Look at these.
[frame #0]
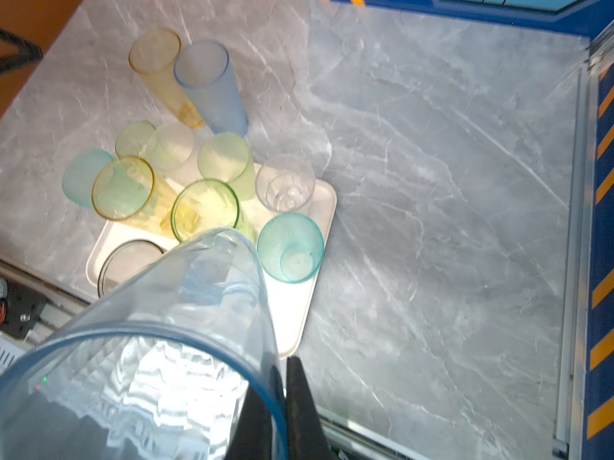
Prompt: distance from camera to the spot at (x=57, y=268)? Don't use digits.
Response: four hundred twenty-five millimetres

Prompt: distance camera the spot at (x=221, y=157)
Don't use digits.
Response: three hundred fifty-six millimetres

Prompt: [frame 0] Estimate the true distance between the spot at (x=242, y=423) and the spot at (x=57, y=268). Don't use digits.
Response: five hundred sixty millimetres

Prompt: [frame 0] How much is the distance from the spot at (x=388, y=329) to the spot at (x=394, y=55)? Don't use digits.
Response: four hundred seventy-nine millimetres

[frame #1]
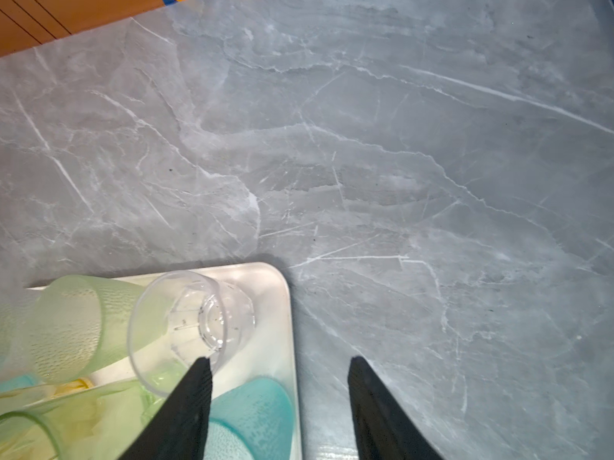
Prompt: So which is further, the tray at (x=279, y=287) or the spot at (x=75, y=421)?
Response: the tray at (x=279, y=287)

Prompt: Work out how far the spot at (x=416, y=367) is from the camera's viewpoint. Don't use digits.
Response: two hundred forty-five millimetres

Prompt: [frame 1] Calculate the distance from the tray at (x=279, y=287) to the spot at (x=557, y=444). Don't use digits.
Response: two hundred forty-seven millimetres

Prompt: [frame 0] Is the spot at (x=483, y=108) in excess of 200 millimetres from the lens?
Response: yes

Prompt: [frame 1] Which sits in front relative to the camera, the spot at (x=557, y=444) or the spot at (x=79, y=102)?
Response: the spot at (x=557, y=444)

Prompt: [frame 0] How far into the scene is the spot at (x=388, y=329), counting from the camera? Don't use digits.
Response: three hundred eighty-nine millimetres

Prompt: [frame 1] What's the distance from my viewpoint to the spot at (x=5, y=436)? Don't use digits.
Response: one hundred thirty-six millimetres

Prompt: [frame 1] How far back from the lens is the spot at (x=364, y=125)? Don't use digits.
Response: three hundred one millimetres

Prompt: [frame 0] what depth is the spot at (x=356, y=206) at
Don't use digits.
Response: four hundred thirty-nine millimetres

